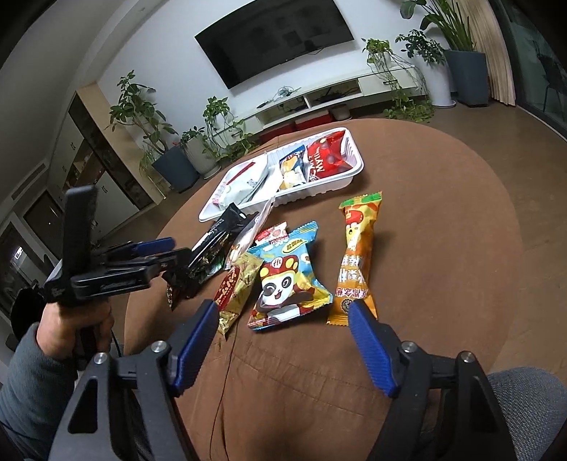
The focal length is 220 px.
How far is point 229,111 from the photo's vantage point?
204.8 cm

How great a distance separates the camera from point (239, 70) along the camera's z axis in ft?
5.717

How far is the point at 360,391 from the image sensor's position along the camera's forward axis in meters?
0.109

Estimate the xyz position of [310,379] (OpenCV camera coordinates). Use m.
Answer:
(0.020, 0.105, 0.130)

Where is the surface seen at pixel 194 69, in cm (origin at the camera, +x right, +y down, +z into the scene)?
(-92.2, -171.6, 173.2)

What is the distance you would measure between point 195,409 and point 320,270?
7.05 inches

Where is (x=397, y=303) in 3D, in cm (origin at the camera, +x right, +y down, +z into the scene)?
(8.7, 5.4, 14.4)

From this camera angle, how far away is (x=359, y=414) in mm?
97

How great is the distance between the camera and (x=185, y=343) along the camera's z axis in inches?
2.81

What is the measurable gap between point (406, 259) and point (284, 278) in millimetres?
107

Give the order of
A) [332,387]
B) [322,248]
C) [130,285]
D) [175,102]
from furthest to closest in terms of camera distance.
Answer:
[175,102]
[322,248]
[130,285]
[332,387]

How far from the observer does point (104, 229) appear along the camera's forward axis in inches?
127.16

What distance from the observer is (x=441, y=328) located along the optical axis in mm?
113

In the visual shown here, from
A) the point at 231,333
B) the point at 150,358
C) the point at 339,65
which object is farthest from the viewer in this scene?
the point at 339,65

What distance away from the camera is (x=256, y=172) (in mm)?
390

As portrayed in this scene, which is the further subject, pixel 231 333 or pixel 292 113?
pixel 292 113

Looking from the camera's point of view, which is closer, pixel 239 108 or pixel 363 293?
pixel 363 293

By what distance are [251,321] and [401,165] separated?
27.3 cm

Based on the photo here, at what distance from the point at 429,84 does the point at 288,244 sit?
2097mm

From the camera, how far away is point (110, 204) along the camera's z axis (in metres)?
2.843

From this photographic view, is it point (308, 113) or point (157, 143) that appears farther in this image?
point (157, 143)

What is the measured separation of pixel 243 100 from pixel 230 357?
234.5cm

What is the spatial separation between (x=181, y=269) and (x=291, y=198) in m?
0.174
